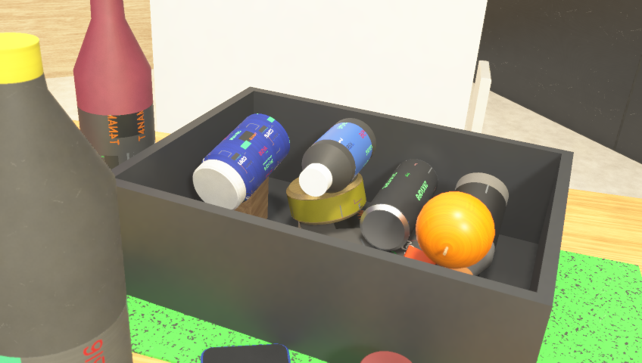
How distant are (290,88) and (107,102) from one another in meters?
1.157

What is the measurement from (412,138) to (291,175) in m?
0.175

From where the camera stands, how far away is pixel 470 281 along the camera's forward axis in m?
0.478

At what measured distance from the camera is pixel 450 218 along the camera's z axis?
0.541 m

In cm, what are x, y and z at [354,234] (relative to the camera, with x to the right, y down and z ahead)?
(3.6, 5.7, 69.2)

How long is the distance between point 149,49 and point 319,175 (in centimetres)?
314.5

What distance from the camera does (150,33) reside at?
11.476 feet

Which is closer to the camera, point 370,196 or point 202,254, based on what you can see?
point 202,254

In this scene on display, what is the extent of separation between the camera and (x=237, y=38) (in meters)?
1.735

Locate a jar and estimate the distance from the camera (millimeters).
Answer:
[241, 162], 651 millimeters

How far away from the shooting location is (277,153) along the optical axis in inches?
27.39

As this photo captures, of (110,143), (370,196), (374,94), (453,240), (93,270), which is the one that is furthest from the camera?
(374,94)

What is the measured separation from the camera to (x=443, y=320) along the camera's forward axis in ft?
1.636

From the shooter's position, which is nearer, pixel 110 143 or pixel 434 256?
pixel 434 256

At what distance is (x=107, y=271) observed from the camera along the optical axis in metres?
0.348

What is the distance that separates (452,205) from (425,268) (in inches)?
3.13

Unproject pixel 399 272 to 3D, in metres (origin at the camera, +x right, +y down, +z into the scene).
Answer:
(0.060, 0.070, 0.496)

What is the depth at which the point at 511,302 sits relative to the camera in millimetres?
470
